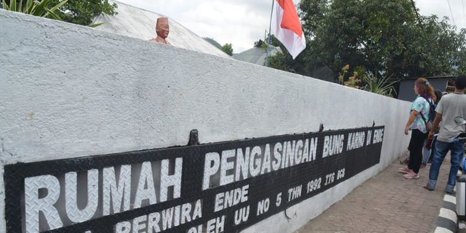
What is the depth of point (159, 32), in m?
3.65
